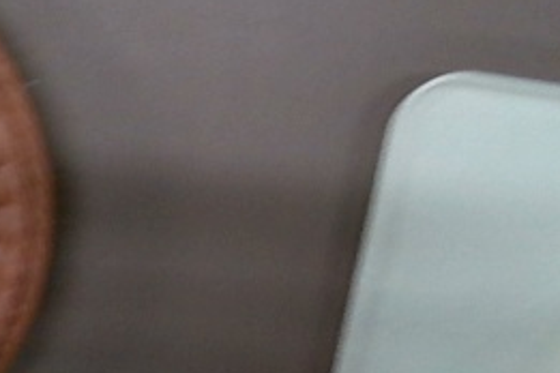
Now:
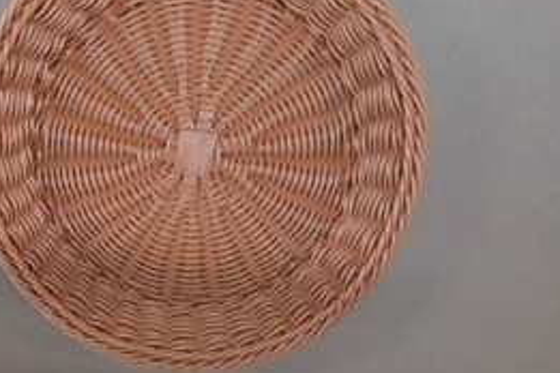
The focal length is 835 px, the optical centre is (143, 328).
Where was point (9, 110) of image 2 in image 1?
out of view
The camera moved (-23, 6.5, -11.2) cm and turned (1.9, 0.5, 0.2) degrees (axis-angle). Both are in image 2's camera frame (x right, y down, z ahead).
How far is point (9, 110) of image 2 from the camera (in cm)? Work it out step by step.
In image 1: out of view, so can't triangulate
Depth by eye: about 55.1 cm
